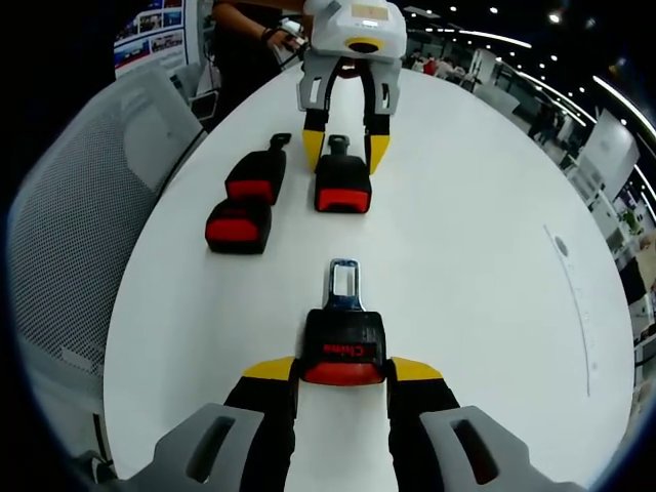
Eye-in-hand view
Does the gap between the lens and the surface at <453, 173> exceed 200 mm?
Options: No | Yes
Yes
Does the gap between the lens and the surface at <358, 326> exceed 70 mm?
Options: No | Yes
Yes
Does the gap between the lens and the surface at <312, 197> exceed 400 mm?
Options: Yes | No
No
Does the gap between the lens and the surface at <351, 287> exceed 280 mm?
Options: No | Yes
No
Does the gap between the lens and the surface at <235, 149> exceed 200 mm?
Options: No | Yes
Yes
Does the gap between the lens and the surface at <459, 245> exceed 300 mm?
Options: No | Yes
No
